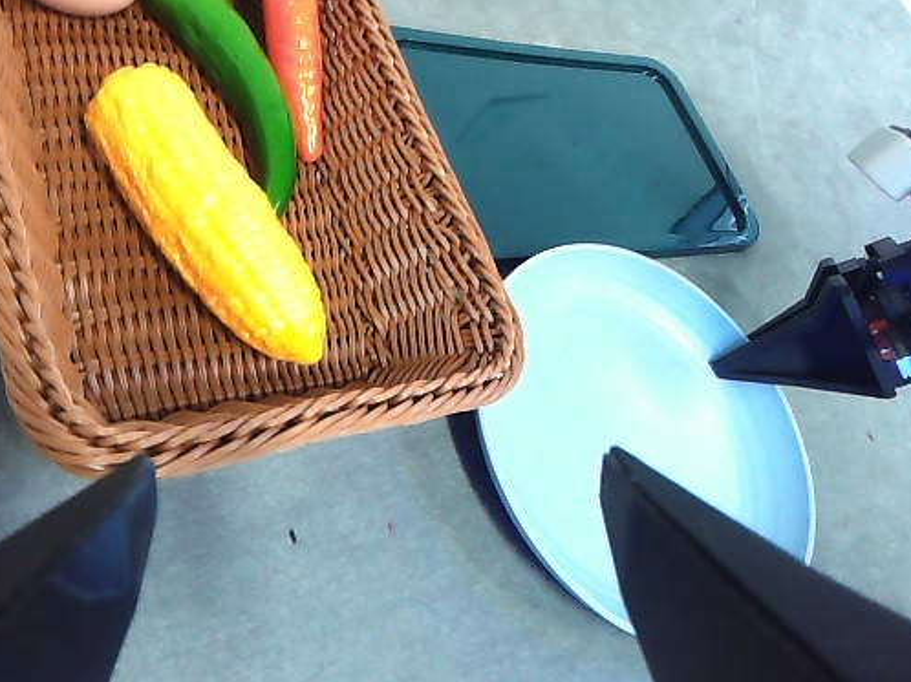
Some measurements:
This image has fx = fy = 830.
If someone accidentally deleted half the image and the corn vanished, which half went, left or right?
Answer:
left
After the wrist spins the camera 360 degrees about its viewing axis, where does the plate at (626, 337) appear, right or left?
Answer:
right
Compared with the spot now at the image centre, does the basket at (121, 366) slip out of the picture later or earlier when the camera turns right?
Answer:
earlier
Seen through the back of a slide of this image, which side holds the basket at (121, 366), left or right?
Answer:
right
